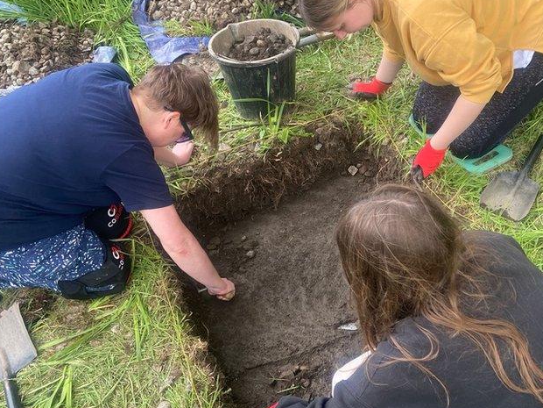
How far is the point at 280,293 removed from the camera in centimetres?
252

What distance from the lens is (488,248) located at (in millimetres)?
1237

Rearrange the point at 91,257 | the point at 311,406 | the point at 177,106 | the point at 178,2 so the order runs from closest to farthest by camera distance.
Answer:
the point at 311,406
the point at 177,106
the point at 91,257
the point at 178,2

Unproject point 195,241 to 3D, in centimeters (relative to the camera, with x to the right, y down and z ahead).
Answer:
(-30, 15, 199)

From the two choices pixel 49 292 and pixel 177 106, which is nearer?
pixel 177 106

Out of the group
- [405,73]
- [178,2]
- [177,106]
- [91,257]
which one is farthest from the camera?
[178,2]

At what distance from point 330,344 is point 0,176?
1.53 meters

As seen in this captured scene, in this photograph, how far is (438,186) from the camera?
7.73 feet

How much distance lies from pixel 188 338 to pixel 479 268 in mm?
1330

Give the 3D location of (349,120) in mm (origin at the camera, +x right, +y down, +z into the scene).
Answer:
(449, -480, 2712)

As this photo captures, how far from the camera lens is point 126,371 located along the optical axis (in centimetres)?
204

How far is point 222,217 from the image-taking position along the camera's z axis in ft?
9.21

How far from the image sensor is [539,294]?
1.14 m

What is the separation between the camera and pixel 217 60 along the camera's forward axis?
251cm

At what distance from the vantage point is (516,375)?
1.03 meters

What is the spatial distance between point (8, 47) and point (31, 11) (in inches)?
12.9

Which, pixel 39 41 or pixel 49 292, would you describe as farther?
pixel 39 41

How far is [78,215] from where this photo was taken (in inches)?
85.4

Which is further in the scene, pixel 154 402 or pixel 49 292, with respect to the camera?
pixel 49 292

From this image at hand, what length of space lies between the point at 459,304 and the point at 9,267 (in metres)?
1.83

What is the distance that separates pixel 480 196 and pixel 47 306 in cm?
209

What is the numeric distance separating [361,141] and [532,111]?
38.0 inches

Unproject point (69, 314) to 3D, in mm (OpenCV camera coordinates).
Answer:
(-875, 483, 2246)
